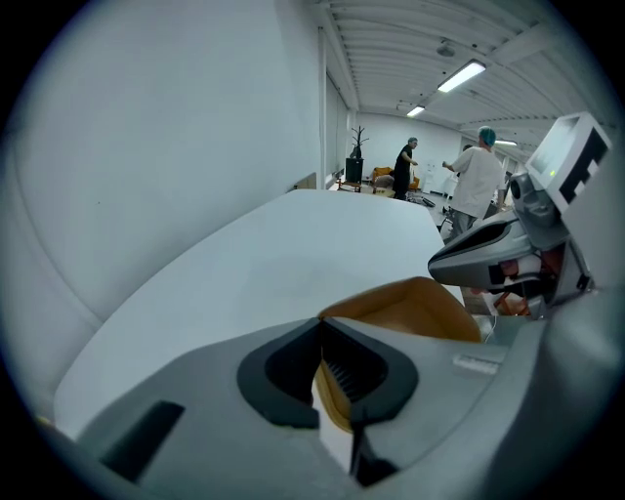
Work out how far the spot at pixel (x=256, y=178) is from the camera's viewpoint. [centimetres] 62.7 centimetres or so.
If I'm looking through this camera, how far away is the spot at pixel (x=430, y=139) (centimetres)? Around 328.5 centimetres.
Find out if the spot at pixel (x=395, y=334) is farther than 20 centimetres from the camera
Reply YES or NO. NO
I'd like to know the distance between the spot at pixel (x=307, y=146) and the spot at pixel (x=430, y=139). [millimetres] Straight line: 4992 millimetres.
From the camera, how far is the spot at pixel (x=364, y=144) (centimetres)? Somewhere near 419.1 centimetres.
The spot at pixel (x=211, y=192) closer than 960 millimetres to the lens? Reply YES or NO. YES
